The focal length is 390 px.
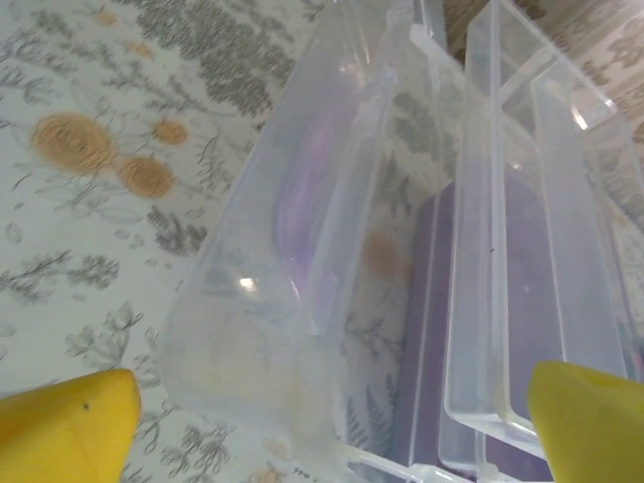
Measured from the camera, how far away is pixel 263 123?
302 mm

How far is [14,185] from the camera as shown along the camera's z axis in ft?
0.637

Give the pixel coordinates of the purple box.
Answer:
[528, 253]

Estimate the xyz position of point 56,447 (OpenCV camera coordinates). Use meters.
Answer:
(-0.048, 0.037, 0.069)

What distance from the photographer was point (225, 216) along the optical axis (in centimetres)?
25.2

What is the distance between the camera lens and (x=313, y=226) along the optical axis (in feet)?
0.942

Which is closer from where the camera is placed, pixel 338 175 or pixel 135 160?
pixel 135 160

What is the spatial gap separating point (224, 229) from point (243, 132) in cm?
8.3

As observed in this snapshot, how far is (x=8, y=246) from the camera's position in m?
0.183

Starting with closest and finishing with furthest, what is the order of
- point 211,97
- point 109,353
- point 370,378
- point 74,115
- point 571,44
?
point 109,353, point 74,115, point 370,378, point 211,97, point 571,44

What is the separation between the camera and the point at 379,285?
0.985ft

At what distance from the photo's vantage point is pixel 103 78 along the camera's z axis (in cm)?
24.4

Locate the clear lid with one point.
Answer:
(332,253)

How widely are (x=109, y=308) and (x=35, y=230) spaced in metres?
0.052

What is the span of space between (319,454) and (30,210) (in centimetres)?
20.1

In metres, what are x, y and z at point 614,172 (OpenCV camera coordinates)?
(0.486, -0.117, 0.652)

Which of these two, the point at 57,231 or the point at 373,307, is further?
the point at 373,307

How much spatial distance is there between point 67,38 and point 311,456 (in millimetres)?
292

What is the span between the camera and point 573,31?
51.4 cm
